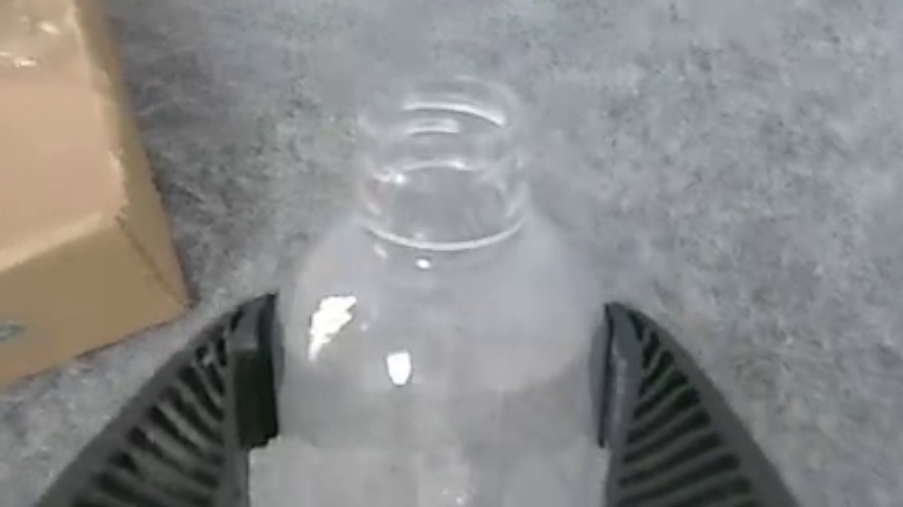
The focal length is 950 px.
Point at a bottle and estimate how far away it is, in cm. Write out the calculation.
Location: (426, 310)
Edge pixels: (283, 378), (592, 378)
Span in pixels = 592 − 283 = 309 px
Physical span ≈ 4.2 cm
Depth = focal length × physical span ÷ span in pixels = 950 × 4.2 ÷ 309 = 12.9 cm
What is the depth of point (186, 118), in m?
0.307
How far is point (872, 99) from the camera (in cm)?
28.9
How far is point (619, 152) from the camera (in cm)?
28.6
